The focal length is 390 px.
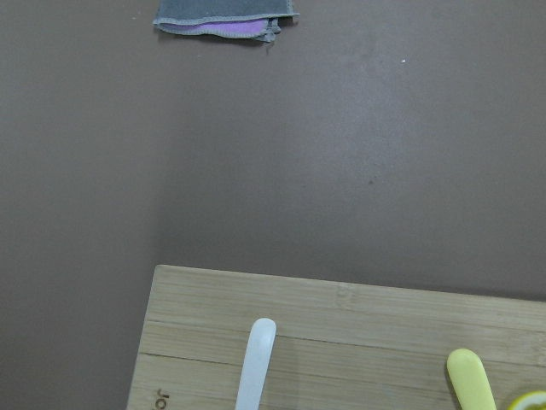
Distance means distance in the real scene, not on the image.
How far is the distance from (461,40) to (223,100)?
0.22 metres

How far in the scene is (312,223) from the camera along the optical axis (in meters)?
0.32

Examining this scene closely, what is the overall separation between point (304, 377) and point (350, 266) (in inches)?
3.43

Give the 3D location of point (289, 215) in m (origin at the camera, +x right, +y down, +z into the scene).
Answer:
(0.013, 0.010, 0.319)

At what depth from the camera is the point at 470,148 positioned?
32.6 cm

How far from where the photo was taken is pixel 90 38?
0.39 m

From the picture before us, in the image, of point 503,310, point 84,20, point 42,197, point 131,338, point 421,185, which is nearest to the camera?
point 503,310

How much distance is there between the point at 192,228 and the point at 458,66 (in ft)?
0.90

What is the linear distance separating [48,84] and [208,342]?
11.44 inches

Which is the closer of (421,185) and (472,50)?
(421,185)

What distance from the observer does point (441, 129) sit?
333mm

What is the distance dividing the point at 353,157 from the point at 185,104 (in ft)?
0.52

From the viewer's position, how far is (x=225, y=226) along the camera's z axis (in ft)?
1.05

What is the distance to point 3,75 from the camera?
0.39 metres

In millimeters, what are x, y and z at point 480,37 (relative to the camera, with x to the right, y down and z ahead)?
(188, -152, 358)

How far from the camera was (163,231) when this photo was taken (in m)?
0.32

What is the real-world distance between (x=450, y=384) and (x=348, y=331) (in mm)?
72

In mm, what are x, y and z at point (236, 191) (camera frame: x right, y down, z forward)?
(-31, -10, 329)

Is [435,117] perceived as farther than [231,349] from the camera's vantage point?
Yes

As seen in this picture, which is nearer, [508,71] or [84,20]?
[508,71]

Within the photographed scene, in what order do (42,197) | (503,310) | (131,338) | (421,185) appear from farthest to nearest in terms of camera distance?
(42,197), (421,185), (131,338), (503,310)

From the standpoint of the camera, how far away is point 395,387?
0.846ft

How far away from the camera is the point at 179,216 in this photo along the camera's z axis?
12.82 inches
